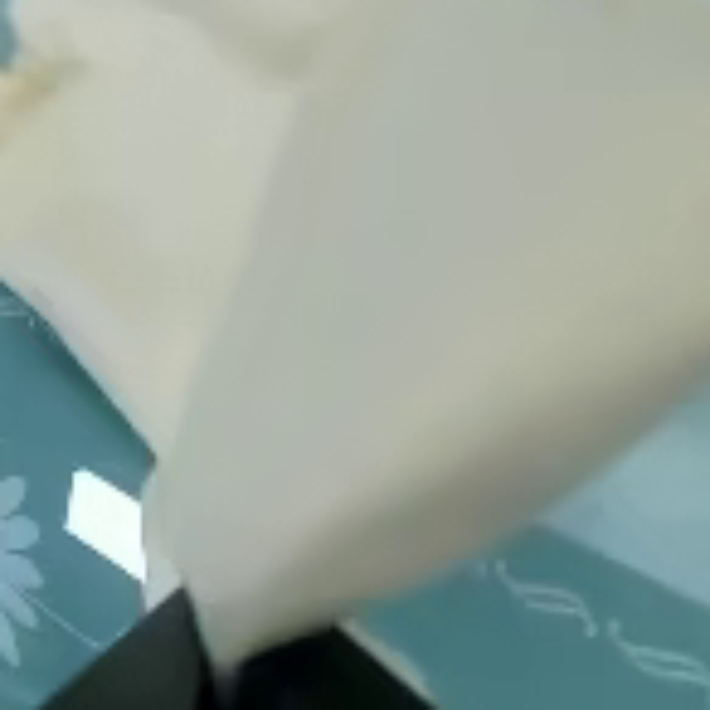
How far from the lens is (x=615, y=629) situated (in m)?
0.285

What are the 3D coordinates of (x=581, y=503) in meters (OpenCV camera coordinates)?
(0.056, 0.037, 0.286)

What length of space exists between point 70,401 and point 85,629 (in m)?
0.097

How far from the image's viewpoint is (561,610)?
29.4 cm

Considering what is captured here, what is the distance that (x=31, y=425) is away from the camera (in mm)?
437

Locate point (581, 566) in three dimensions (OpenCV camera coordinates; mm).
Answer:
(56, 53, 288)

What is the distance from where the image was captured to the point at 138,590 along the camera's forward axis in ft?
1.347

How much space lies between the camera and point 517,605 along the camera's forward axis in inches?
11.91

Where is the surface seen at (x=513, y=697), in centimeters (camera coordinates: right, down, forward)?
(4.3, 9.3, 30.8)

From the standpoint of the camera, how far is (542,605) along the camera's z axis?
0.298m

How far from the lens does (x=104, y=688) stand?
139mm

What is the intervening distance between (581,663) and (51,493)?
232 mm

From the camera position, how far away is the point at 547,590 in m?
0.296

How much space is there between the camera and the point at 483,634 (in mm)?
311
